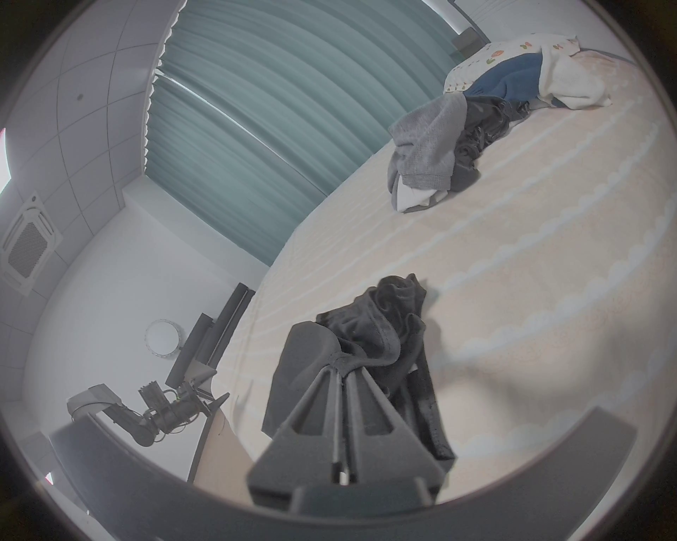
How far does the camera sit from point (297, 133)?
Looks like 129.8 centimeters.
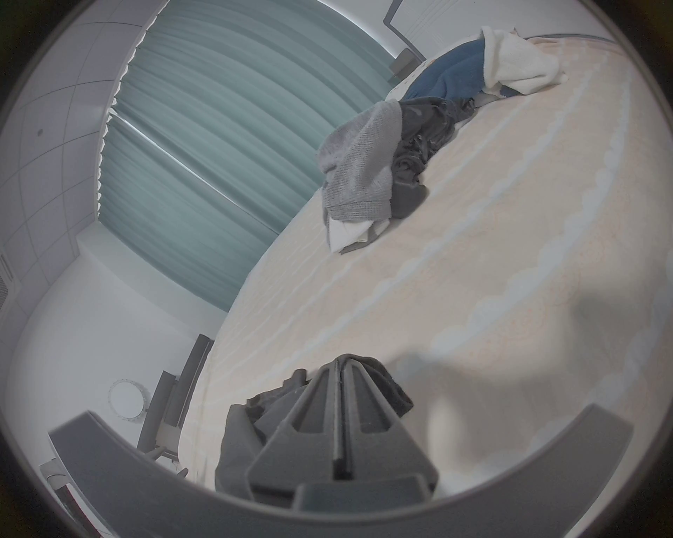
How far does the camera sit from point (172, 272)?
Looks like 191.1 centimeters.
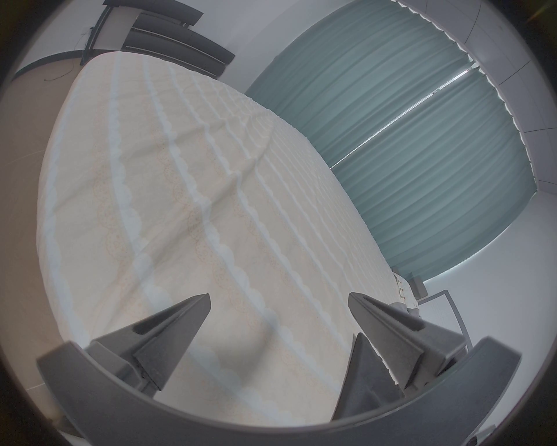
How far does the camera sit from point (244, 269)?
Looks like 15.9 centimeters.
